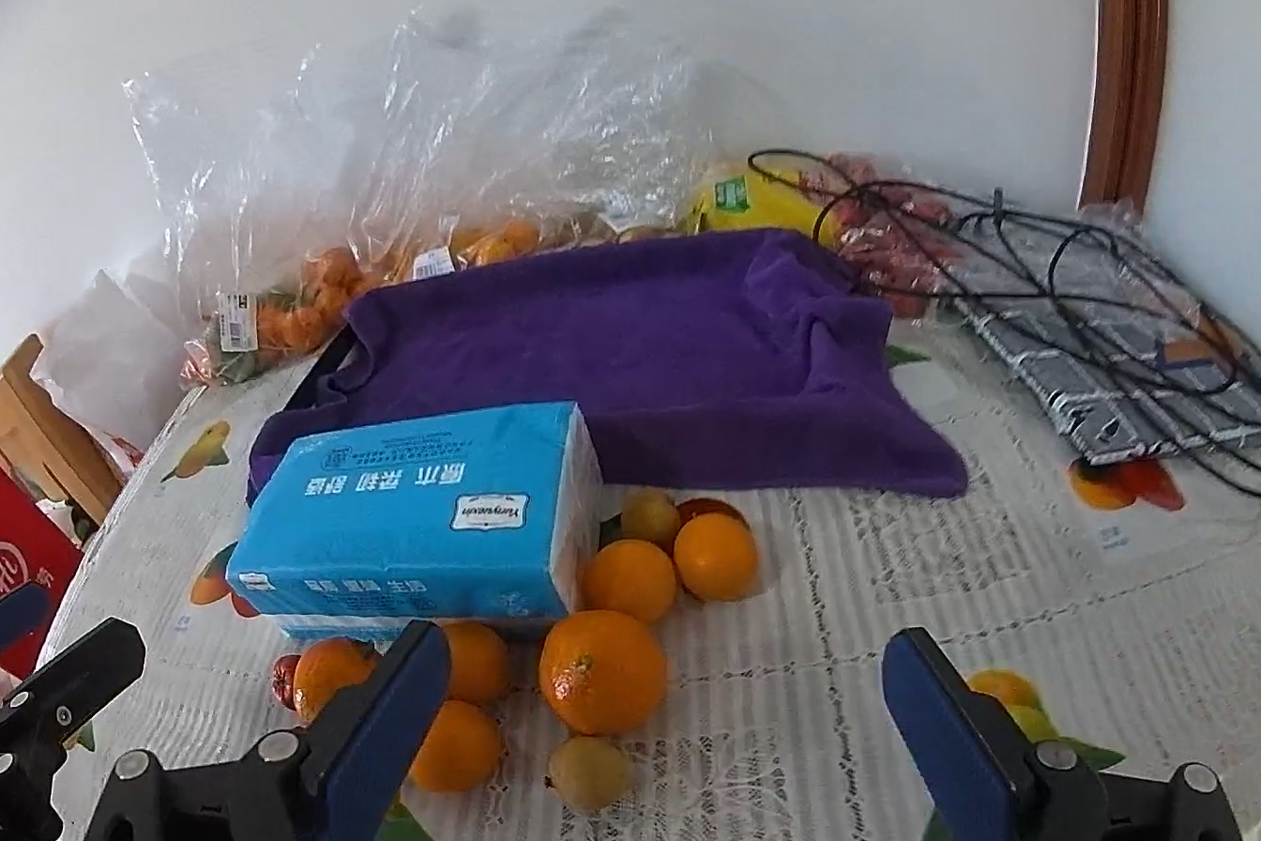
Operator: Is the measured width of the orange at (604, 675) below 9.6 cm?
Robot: yes
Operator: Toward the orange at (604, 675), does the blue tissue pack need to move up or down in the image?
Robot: down
